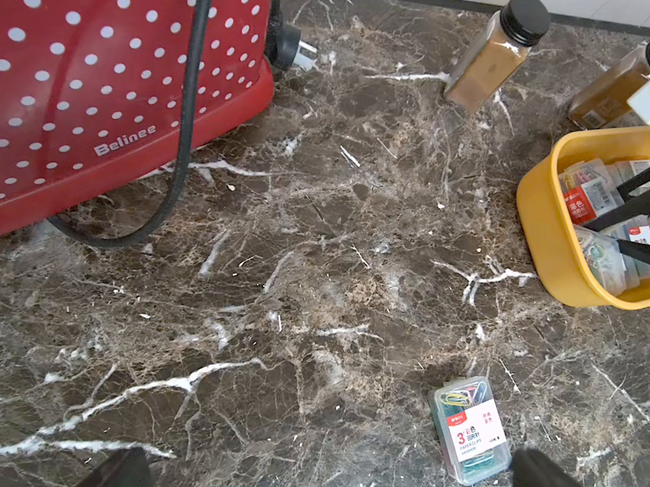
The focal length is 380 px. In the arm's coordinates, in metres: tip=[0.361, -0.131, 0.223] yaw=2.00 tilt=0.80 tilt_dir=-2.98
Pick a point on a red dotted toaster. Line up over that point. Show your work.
Red dotted toaster: pixel (27, 81)
Where the gripper would land: (257, 406)
Error right in the image ≈ -0.128 m
Error up in the image ≈ 0.150 m
Image right, in the arm's axes = (cos(yaw), sin(yaw)) = (cos(2.00), sin(2.00)) = (-0.416, 0.909)
Image up, in the arm's axes = (-sin(yaw), cos(yaw)) = (-0.909, -0.416)
Move = error right × image right + error up × image up = -0.128 × (-0.416, 0.909) + 0.150 × (-0.909, -0.416) = (-0.083, -0.179) m
New position = tip + move = (0.361, -0.131) + (-0.083, -0.179) = (0.278, -0.310) m
Length of the move = √((-0.083)² + (-0.179)²) = 0.197 m
Already lined up (within 0.02 m)? 0.197 ≥ 0.02, so no
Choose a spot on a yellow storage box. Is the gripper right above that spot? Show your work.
Yellow storage box: pixel (545, 244)
Where the gripper would land: (257, 406)
Error right in the image ≈ 0.268 m
Error up in the image ≈ 0.134 m
Image right, in the arm's axes = (cos(yaw), sin(yaw)) = (cos(2.00), sin(2.00)) = (-0.416, 0.909)
Image up, in the arm's axes = (-sin(yaw), cos(yaw)) = (-0.909, -0.416)
Move = error right × image right + error up × image up = 0.268 × (-0.416, 0.909) + 0.134 × (-0.909, -0.416) = (-0.233, 0.188) m
New position = tip + move = (0.361, -0.131) + (-0.233, 0.188) = (0.128, 0.057) m
Length of the move = √((-0.233)² + 0.188²) = 0.299 m
Lined up (within 0.02 m)? 0.299 ≥ 0.02, so no
